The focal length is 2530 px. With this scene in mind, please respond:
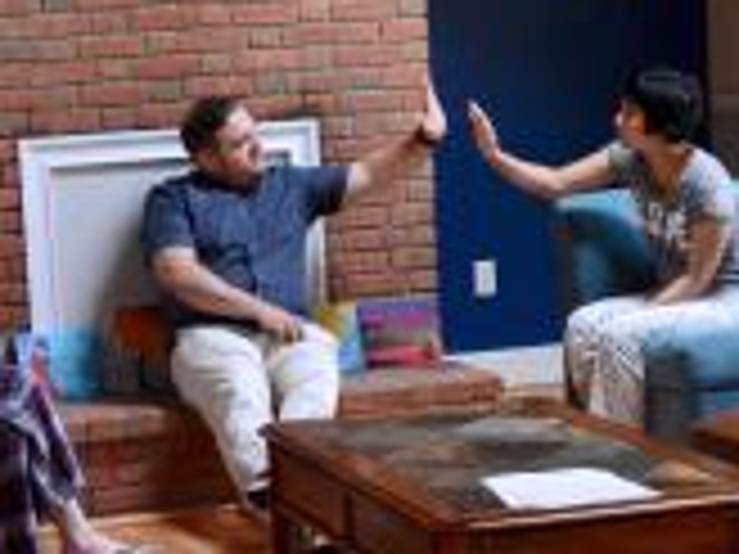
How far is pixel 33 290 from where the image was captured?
687cm

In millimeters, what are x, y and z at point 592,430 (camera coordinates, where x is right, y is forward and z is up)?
(415, 4706, -285)

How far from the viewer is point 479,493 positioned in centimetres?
410

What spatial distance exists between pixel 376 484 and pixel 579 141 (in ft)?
13.5

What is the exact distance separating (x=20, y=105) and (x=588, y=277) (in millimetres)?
1591

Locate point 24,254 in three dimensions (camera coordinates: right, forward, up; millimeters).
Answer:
(-927, 6839, 59)

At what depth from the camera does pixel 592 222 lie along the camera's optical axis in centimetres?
655

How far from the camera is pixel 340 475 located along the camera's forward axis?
4.45 meters

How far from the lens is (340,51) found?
7.13m

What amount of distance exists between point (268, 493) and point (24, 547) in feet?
2.02

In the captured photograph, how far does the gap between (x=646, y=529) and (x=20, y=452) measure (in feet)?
5.03

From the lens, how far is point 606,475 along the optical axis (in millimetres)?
4192

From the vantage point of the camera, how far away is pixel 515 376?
8154 millimetres

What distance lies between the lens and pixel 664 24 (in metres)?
8.33

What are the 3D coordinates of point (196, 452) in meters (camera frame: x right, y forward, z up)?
(-0.44, 6.37, -0.44)

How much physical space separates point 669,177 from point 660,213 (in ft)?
0.34

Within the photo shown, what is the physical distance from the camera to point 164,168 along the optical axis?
6969mm

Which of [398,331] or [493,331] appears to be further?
[493,331]

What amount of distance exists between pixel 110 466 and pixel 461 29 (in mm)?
2359
